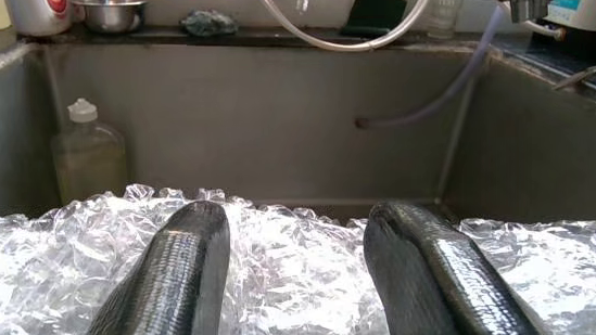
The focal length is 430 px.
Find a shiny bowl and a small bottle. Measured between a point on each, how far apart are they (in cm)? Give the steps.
Shiny bowl: pixel (118, 13), depth ≈ 48.9 cm
Small bottle: pixel (89, 150), depth ≈ 49.3 cm
Difference in the image plane ≈ 15.9 cm
Depth difference = 49.3 − 48.9 = 0.4 cm
Total distance = √(difference in the image plane² + depth difference²) = √(15.9² + 0.4²) = 15.9 cm
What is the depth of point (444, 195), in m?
0.621
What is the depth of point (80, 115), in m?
0.473
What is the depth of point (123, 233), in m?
0.123
